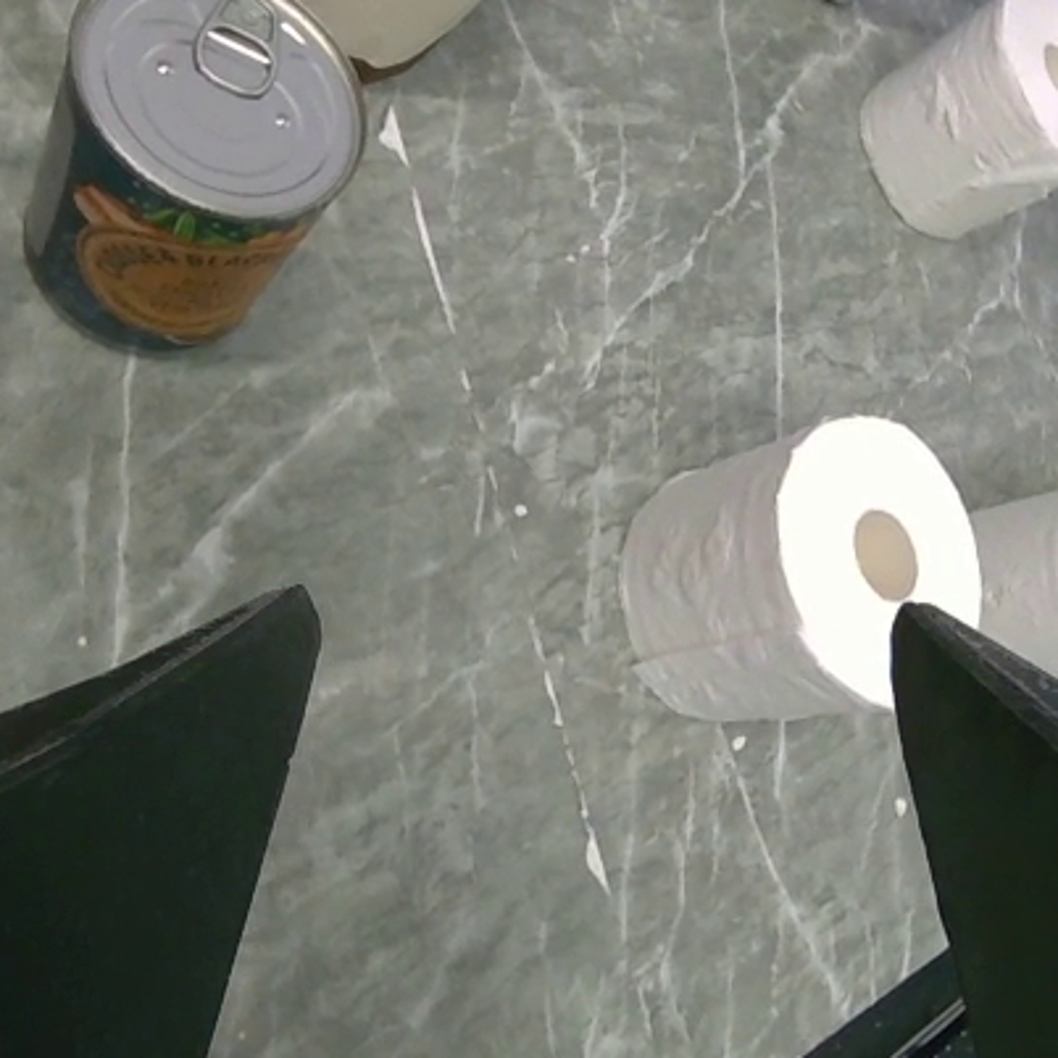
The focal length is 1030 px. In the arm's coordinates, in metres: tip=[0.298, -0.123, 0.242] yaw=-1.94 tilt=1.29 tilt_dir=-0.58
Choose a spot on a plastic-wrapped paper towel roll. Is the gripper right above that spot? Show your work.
Plastic-wrapped paper towel roll: at (775, 559)
Going straight down, the gripper lands at: (205, 745)
Offset right in the image ≈ 0.156 m
Offset up in the image ≈ 0.067 m
Image right, in the arm's axes = (cos(yaw), sin(yaw)) = (cos(-1.94), sin(-1.94)) = (-0.361, -0.933)
Image up, in the arm's axes = (-sin(yaw), cos(yaw)) = (0.933, -0.361)
Move = offset right × image right + offset up × image up = 0.156 × (-0.361, -0.933) + 0.067 × (0.933, -0.361) = (0.006, -0.170) m
New position = tip + move = (0.298, -0.123) + (0.006, -0.170) = (0.304, -0.293) m
Length of the move = √(0.006² + (-0.170)²) = 0.170 m
Lined up (within 0.02 m)? 0.170 ≥ 0.02, so no
